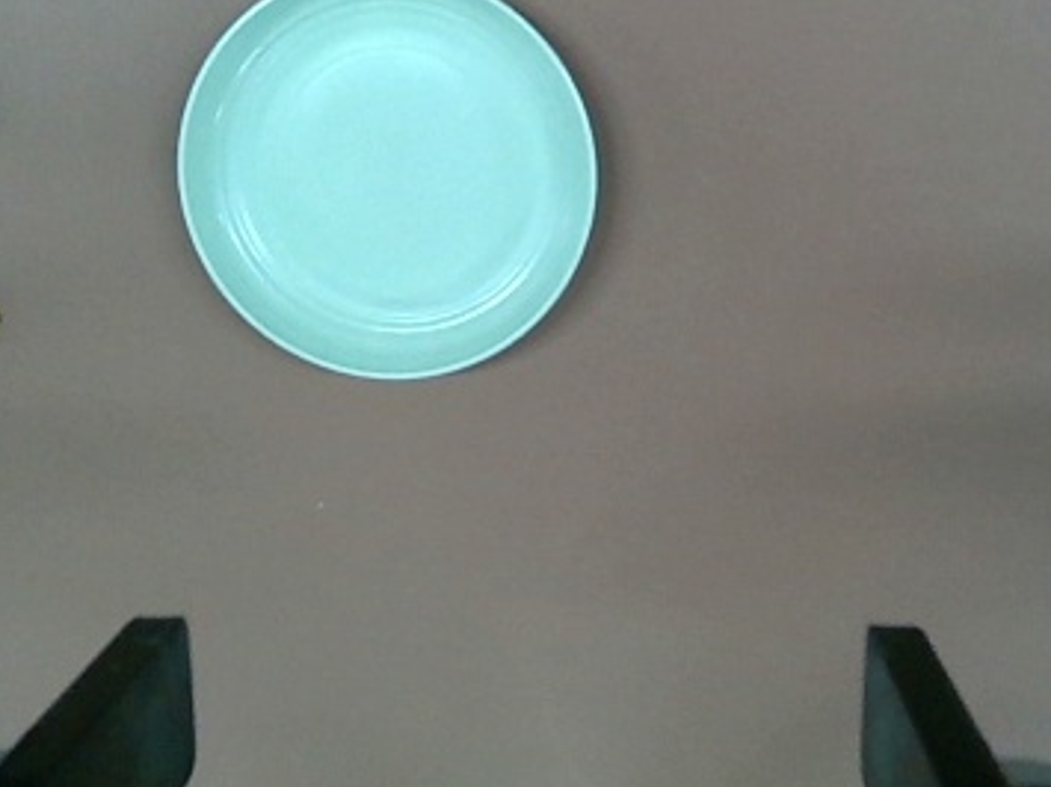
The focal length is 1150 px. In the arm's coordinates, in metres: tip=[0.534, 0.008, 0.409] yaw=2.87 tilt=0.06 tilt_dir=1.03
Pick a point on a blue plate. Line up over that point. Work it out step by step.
Blue plate: at (386, 140)
Where the gripper would land: (597, 211)
Gap right in the image ~ -0.102 m
Gap up in the image ~ 0.037 m
Image right, in the arm's axes = (cos(yaw), sin(yaw)) = (cos(2.87), sin(2.87)) = (-0.963, 0.268)
Image up, in the arm's axes = (-sin(yaw), cos(yaw)) = (-0.268, -0.963)
Move = gap right * image right + gap up * image up = -0.102 * (-0.963, 0.268) + 0.037 * (-0.268, -0.963) = (0.088, -0.063) m
Goal = tip + move = (0.534, 0.008) + (0.088, -0.063) = (0.622, -0.055) m
Length of the move = sqrt(0.088**2 + (-0.063)**2) = 0.108 m
Lined up before the move (within 0.02 m)? 0.108 >= 0.02, so no
